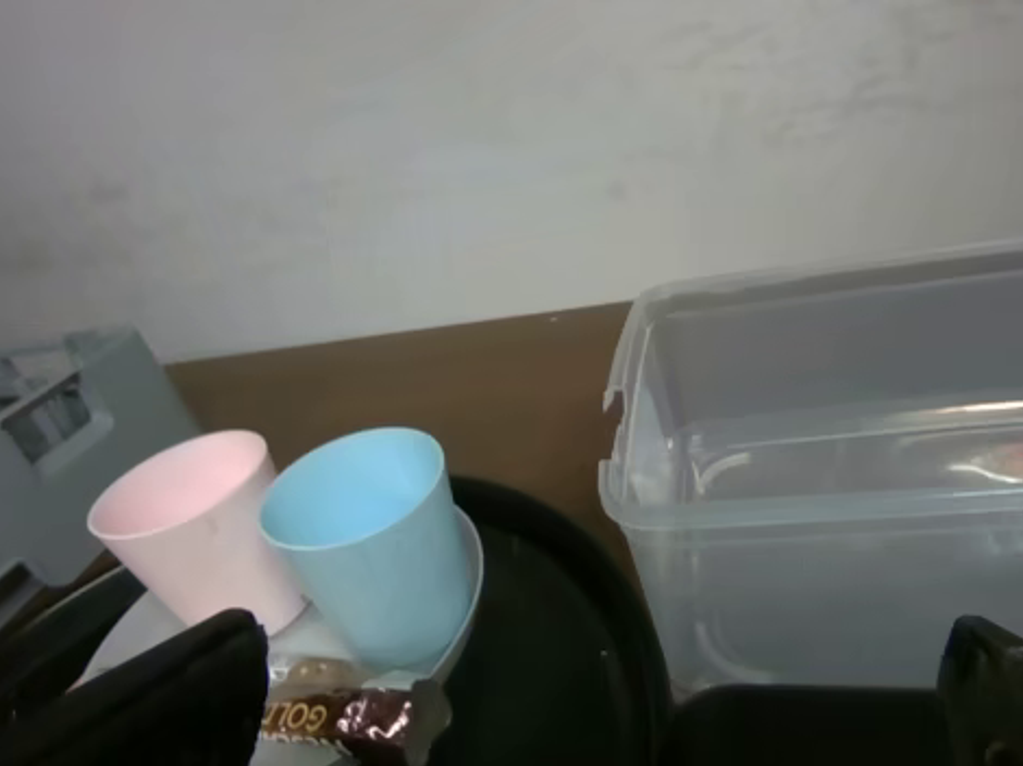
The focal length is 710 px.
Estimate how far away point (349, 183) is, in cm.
60.6
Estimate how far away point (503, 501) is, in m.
0.376
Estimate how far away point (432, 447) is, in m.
0.290
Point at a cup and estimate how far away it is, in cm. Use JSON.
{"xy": [403, 579], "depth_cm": 26.6}
